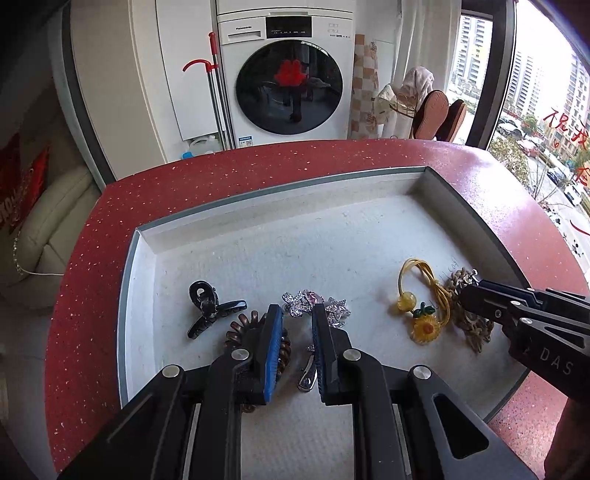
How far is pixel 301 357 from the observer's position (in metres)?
0.13

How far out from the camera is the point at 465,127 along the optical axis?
0.79 m

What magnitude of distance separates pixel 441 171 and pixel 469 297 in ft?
0.72

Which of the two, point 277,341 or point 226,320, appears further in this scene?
point 226,320

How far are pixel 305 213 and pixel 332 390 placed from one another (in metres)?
0.15

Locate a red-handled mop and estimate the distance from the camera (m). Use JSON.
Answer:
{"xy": [214, 81], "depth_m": 0.605}

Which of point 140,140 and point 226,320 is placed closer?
point 226,320

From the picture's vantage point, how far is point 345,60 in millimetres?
766

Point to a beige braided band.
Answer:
(474, 329)

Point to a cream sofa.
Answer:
(48,222)

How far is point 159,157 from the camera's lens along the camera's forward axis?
699 millimetres

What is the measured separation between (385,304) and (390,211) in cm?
9.9

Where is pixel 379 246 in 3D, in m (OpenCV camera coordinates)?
(0.067, -0.005, 0.177)

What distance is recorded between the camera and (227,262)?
170 millimetres

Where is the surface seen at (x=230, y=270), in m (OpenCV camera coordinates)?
(-0.050, 0.014, 0.165)

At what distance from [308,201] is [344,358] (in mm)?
142

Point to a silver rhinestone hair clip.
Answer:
(306, 301)

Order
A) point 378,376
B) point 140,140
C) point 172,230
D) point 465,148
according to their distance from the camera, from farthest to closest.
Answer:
point 140,140 → point 465,148 → point 172,230 → point 378,376

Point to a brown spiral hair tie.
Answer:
(243,329)

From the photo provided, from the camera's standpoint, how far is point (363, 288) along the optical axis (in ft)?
0.51

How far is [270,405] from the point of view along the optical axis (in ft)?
0.36

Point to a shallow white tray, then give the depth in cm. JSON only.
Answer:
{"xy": [258, 207], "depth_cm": 18.0}

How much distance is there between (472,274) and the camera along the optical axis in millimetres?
150
